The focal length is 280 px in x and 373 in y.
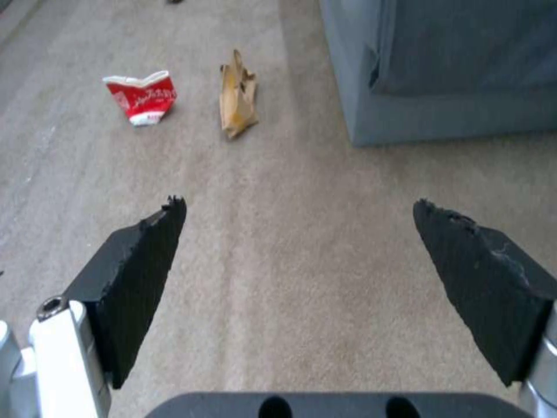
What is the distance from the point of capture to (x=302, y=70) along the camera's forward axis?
29.36 inches

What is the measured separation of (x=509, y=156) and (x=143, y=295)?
0.671m

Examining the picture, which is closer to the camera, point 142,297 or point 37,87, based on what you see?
point 142,297

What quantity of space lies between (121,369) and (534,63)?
1.867 ft

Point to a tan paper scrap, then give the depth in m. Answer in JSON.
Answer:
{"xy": [236, 95], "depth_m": 0.614}

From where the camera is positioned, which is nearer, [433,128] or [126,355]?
[126,355]

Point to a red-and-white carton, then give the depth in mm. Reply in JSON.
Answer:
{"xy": [141, 97], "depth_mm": 670}

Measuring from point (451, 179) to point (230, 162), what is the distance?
434mm

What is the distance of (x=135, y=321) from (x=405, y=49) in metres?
0.414

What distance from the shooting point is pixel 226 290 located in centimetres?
45.7

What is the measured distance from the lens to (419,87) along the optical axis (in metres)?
0.426

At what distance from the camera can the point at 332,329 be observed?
412 mm

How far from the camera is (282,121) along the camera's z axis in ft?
2.140

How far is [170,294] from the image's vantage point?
460 mm

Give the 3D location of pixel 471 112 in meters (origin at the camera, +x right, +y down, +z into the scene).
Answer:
(0.355, -0.135, 0.516)

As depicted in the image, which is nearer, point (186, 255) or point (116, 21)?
point (186, 255)

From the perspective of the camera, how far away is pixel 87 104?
2.476 feet

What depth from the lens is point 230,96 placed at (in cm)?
64.6

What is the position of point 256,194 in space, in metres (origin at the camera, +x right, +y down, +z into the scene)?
(-0.044, -0.023, 0.550)
